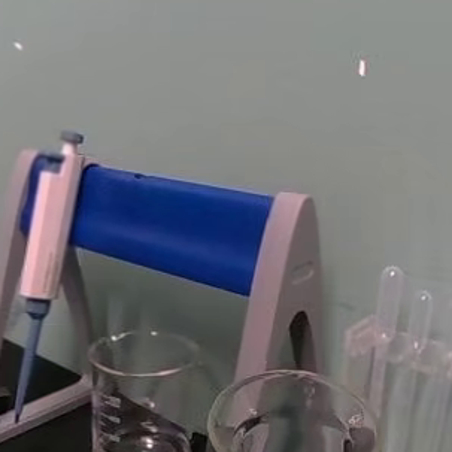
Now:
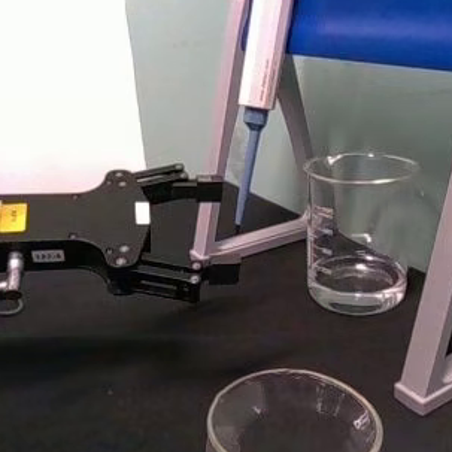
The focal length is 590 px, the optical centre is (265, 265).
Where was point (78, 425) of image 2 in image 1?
out of view
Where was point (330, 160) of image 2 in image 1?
[113, 339]
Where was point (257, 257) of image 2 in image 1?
[38, 431]
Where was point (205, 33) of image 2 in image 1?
out of view
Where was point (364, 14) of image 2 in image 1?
[148, 224]
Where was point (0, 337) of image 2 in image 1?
out of view
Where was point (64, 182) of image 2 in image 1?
out of view
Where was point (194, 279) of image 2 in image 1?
out of view
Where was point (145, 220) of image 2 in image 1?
out of view
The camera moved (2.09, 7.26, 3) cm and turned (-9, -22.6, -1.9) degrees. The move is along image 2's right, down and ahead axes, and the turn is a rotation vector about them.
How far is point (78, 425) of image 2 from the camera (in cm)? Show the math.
Same point in image 1: out of view, so can't triangulate
Estimated depth ≈ 37.1 cm
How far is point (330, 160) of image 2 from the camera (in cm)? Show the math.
Same point in image 1: (113, 339)
Lens distortion: small
Without the rotation = (113, 339) rotated by (9, 22.6, 1.9) degrees = (349, 243)
Disparity in y = 243 - 160 = 83 px
Pixels from centre = 243 - 265 = -22 px
Depth = (focal length * move down - pixels from centre * move ahead) / disparity = (590 * 7.26 - (-22) * 3) / 83 = (4283.4 - (-66)) / 83 = 4349.4 / 83 = 52.4 cm
